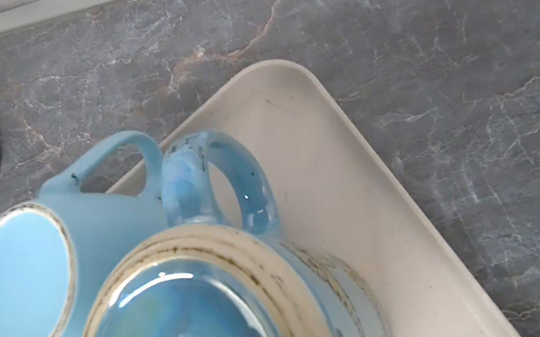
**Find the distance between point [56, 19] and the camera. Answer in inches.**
approx. 13.8in

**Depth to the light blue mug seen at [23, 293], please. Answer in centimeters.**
approx. 15.3cm

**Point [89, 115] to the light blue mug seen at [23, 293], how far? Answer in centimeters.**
approx. 17.9cm

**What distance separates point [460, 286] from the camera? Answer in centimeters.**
approx. 20.2cm

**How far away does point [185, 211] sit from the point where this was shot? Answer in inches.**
approx. 5.7in

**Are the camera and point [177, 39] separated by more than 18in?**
no

